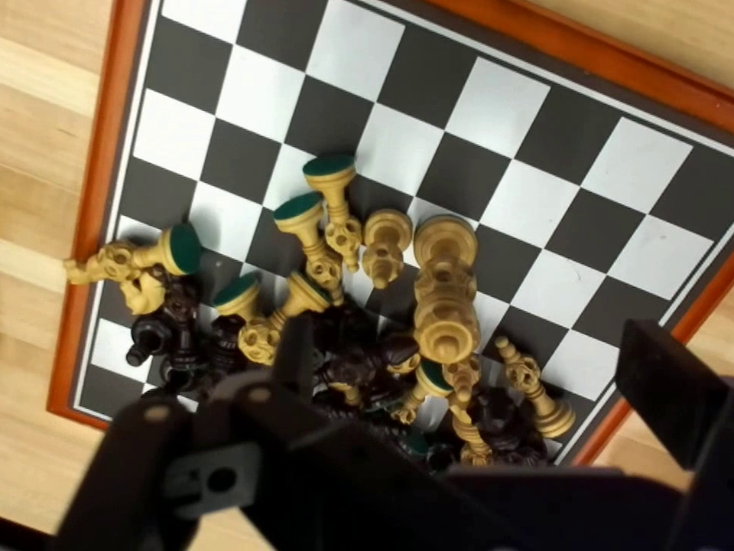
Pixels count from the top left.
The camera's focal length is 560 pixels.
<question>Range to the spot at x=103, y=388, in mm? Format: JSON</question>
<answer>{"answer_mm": 403}</answer>
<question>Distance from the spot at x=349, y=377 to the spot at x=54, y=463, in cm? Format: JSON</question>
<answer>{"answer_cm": 30.3}</answer>
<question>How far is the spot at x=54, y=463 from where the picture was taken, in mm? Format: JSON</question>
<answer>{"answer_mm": 465}</answer>
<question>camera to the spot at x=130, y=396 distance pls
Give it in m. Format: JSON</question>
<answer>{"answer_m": 0.404}</answer>
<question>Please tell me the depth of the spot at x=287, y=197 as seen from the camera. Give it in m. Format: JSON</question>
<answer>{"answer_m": 0.325}</answer>
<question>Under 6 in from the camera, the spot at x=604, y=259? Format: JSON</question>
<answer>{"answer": false}</answer>
